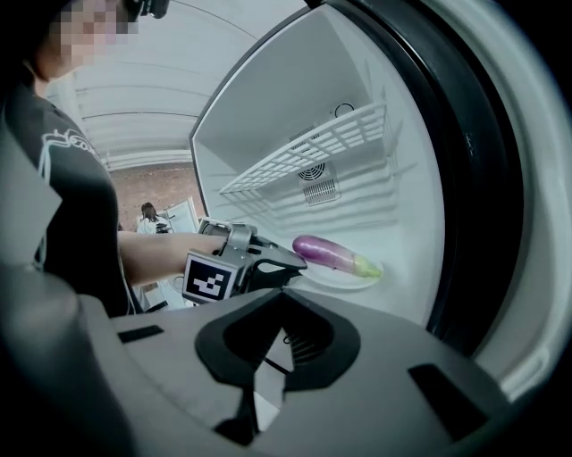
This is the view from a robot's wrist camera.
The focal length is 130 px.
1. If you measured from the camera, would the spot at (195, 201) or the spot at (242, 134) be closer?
The spot at (242, 134)
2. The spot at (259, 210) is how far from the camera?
41.1 centimeters
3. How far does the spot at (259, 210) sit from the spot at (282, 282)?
24.8 centimeters
